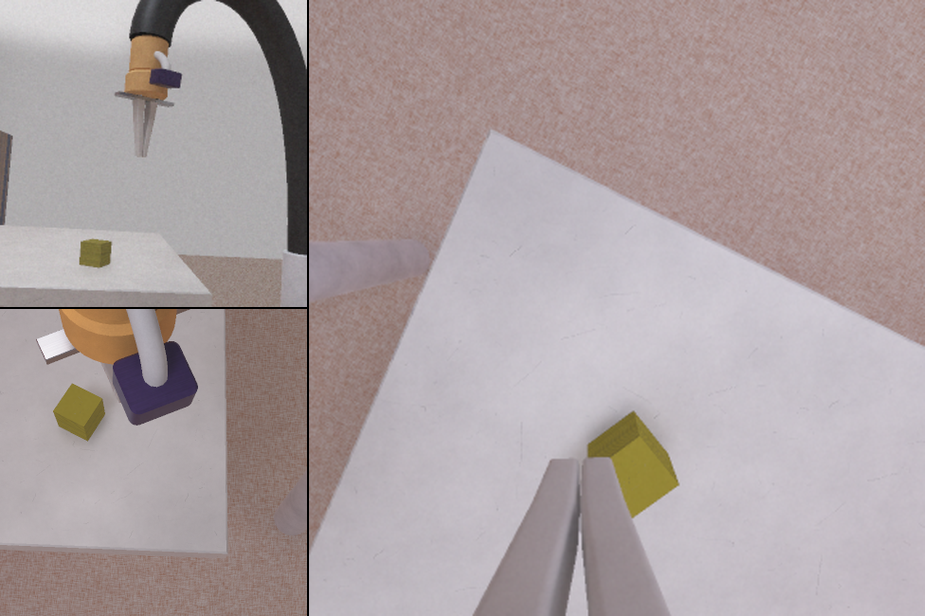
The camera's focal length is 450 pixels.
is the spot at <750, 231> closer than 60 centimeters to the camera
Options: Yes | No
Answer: No
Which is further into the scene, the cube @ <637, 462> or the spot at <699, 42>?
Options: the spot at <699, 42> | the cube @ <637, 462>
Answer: the spot at <699, 42>
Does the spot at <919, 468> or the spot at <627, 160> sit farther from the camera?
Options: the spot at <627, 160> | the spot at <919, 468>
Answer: the spot at <627, 160>
